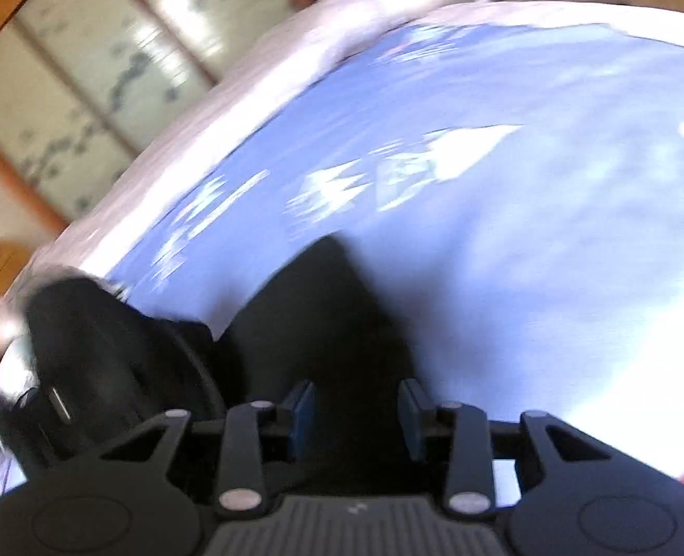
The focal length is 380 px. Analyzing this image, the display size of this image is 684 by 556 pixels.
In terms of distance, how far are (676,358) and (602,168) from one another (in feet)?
0.580

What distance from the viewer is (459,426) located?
0.269ft

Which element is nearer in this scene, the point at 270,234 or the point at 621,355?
the point at 621,355

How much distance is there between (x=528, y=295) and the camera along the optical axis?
0.239 metres

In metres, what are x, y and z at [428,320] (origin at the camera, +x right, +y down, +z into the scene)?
(0.062, 0.031, 0.277)

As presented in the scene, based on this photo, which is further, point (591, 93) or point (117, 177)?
point (117, 177)

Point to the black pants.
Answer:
[320,327]

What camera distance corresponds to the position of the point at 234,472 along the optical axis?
0.207ft

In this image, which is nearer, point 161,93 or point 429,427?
point 429,427

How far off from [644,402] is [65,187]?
2.889 meters

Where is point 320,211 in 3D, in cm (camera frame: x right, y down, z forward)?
(-2.7, -8.4, 48.4)

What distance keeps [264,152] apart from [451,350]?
0.682 meters

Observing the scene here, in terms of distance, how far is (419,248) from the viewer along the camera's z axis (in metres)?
0.334

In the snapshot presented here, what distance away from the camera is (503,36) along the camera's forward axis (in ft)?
1.738

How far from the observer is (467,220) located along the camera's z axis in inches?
12.56

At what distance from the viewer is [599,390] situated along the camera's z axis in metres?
0.172

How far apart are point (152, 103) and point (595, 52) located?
240.2 centimetres

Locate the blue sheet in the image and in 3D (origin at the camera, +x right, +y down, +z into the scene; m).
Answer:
[544, 233], at (0.150, -0.035, 0.262)

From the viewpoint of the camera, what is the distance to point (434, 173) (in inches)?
15.42
